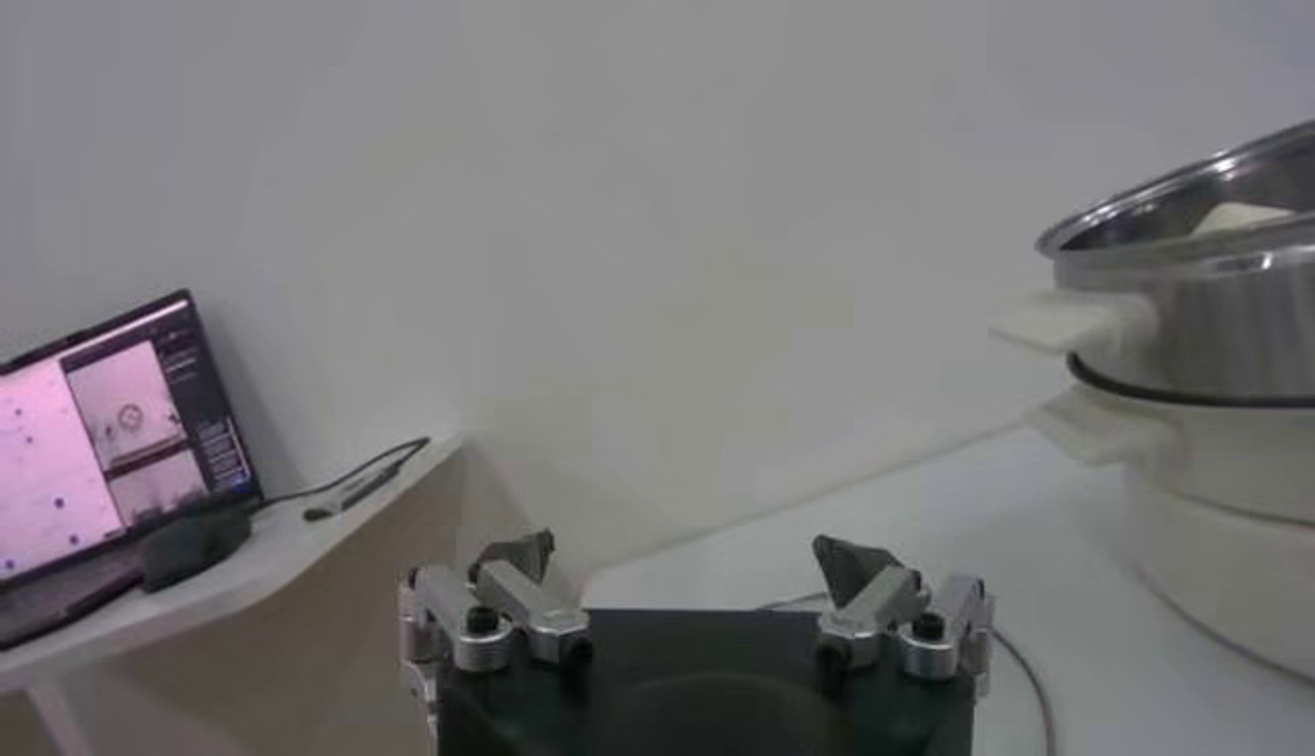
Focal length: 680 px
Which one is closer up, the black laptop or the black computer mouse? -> black computer mouse
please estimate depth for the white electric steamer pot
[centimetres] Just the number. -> 27.6
